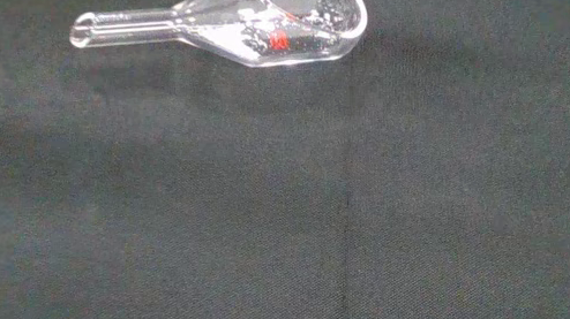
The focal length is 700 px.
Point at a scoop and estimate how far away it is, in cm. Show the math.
Location: (252, 16)
Edge pixels: (69, 36), (365, 6)
Apparent size = √((365 − 69)² + (36 − 6)²) = 298 px
True size ≈ 11.0 cm
Depth = focal length × true size / apparent size = 700 × 11.0 / 298 = 25.8 cm
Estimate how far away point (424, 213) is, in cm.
25.7
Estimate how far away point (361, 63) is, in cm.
28.1
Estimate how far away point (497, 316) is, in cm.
24.5
